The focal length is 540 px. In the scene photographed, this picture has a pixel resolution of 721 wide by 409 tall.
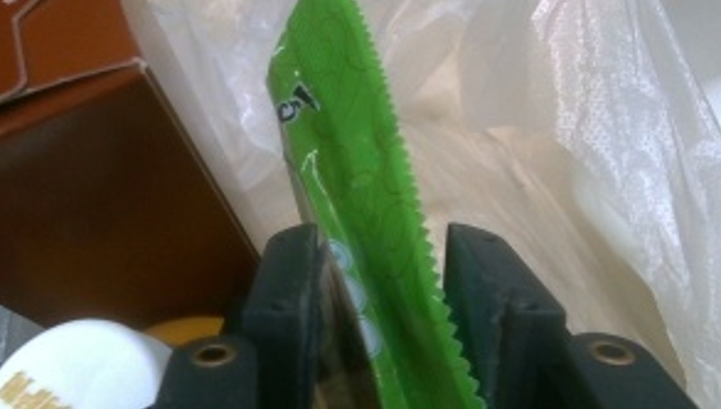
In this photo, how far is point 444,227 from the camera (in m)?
0.26

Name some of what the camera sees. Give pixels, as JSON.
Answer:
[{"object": "green packet", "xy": [367, 183]}]

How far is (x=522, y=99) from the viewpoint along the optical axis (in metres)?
0.13

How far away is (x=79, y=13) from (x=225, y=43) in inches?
6.14

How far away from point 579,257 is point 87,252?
0.685 ft

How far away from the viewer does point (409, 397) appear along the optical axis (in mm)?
85

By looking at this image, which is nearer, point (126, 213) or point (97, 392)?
point (97, 392)

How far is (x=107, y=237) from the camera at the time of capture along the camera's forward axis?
0.313 ft

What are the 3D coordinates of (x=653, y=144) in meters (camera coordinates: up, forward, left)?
(0.013, 0.119, -0.063)

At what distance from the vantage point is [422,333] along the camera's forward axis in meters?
0.08

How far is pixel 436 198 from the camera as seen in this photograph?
26.9 cm

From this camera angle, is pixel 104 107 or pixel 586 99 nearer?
pixel 104 107

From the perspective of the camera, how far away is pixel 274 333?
7.2cm

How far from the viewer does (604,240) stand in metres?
0.24

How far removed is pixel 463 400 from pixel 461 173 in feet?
0.68

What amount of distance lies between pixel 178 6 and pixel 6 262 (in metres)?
0.16

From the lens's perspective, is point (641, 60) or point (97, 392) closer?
point (97, 392)

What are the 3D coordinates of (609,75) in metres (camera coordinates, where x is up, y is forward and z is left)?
(0.030, 0.127, -0.057)
